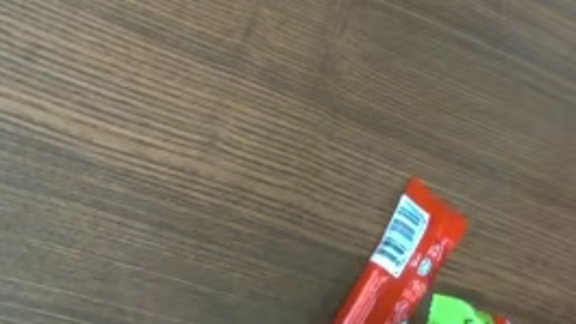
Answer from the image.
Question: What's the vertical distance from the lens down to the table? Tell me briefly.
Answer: It's 0.266 m up.

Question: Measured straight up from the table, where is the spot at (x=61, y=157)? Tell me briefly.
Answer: It's 0.000 m up.

